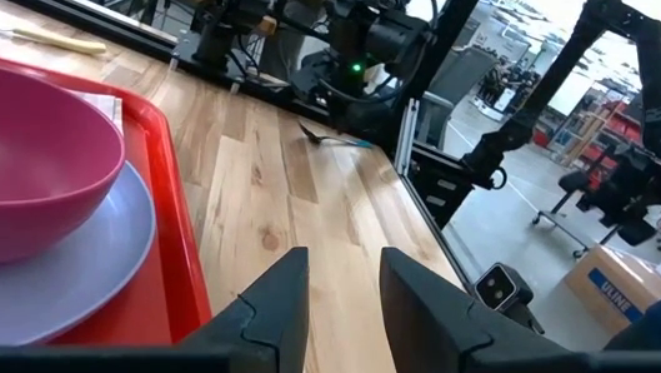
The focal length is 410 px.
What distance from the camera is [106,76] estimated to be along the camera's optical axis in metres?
0.54

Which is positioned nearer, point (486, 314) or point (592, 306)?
point (486, 314)

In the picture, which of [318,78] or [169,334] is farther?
[318,78]

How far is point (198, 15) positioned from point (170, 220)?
47.5 cm

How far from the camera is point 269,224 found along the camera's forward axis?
16.53 inches

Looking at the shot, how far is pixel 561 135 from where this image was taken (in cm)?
504.0

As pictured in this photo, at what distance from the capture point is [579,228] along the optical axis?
380.7 cm

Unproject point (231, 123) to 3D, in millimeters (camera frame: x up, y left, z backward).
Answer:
(93, 147, -599)

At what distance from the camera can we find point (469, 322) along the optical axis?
0.07 metres

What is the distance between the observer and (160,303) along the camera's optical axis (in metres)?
0.27

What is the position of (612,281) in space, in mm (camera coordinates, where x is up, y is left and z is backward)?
(-649, -1930, -2818)

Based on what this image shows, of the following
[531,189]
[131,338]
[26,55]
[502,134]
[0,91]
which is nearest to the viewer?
[131,338]

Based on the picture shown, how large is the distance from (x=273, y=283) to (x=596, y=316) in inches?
133.46

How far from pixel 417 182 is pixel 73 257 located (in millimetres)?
715

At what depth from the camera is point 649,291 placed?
263.1cm

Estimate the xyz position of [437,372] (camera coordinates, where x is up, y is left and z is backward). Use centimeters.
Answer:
(-3.2, -1.8, -6.9)

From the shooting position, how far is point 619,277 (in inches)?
110.10

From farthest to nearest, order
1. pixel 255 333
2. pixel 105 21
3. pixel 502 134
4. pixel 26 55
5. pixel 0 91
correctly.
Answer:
pixel 502 134, pixel 105 21, pixel 26 55, pixel 0 91, pixel 255 333

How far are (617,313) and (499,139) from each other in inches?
101.29

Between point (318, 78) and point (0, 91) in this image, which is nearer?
point (0, 91)

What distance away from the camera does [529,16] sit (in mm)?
4571

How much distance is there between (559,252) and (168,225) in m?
4.01

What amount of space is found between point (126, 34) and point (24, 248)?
1.863 feet
